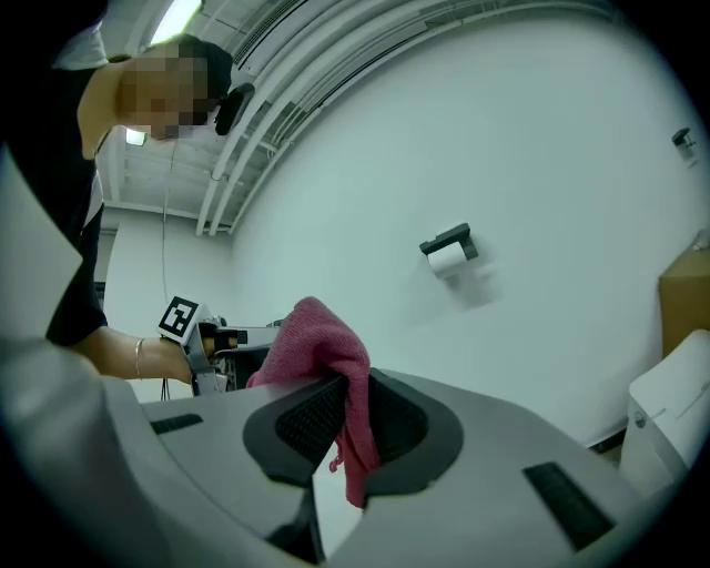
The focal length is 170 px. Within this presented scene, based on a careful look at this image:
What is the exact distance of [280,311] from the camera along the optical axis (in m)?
1.19

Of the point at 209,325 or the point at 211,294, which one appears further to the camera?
the point at 211,294

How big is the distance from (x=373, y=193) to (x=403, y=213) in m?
0.20

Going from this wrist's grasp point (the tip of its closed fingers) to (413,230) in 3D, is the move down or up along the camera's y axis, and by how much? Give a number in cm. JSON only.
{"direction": "up", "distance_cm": 27.4}

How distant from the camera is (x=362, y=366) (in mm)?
95

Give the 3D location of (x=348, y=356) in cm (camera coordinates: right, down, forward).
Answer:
(-0.5, 4.3, 9.6)

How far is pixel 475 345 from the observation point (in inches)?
19.40

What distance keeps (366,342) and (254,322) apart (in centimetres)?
130.4

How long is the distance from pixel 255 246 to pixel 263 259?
257 mm

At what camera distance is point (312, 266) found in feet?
3.21

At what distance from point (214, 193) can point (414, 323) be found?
2.47m

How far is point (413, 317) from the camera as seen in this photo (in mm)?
631

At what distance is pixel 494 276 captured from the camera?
468 mm

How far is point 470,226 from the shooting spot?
1.675 feet

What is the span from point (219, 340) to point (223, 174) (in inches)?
77.21

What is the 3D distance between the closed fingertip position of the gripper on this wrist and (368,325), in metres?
0.65

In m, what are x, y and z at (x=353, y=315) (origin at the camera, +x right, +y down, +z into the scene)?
(-0.017, 0.146, 0.799)

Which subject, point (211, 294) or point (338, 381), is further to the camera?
point (211, 294)

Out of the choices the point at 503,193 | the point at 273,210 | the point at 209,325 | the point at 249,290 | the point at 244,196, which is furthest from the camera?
the point at 244,196

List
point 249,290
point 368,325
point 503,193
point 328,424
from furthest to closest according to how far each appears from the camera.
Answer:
point 249,290
point 368,325
point 503,193
point 328,424

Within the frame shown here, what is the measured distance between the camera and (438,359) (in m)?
0.56

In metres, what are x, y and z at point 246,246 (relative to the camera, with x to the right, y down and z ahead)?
(-1.239, -0.433, 1.668)

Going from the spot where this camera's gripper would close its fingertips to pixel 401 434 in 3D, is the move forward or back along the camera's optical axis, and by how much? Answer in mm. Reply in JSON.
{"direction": "back", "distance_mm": 40}

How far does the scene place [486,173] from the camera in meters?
0.46

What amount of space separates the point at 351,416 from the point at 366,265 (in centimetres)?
69.2

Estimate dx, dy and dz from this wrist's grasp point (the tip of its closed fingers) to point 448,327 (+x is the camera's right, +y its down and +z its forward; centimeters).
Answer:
(33.8, 10.0, 44.5)

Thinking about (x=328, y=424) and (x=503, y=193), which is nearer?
(x=328, y=424)
